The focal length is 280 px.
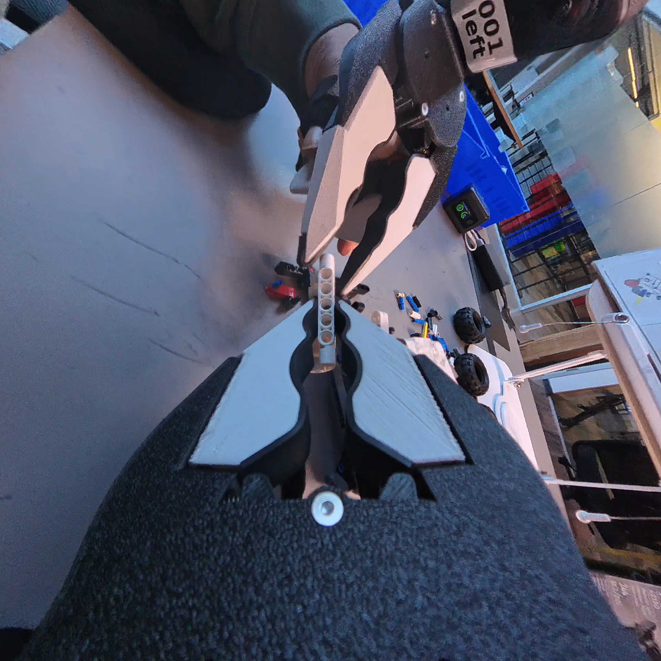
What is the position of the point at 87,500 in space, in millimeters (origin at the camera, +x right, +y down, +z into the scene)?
(-99, 69, 112)

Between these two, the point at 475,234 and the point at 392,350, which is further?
the point at 475,234

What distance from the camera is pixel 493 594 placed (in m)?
0.042

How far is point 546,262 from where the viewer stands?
4336 millimetres

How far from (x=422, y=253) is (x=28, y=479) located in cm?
44.2

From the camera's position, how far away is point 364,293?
274mm

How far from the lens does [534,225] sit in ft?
14.116

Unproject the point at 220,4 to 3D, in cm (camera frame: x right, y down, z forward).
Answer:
(-7.1, -21.0, 17.9)

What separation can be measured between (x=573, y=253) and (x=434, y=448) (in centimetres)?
540.9

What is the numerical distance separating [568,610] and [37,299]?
0.191 m

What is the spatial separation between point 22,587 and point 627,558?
241.6cm

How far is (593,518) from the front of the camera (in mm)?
273

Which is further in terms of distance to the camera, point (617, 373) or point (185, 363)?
point (617, 373)

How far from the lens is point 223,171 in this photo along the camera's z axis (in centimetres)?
21.5

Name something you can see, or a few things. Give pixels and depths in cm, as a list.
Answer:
- red pin [281,291]: 20.6 cm
- blue bin [479,154]: 47.9 cm

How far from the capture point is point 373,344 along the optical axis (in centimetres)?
10.2

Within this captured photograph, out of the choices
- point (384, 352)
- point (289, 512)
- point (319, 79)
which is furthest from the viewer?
point (319, 79)

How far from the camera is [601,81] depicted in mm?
3975
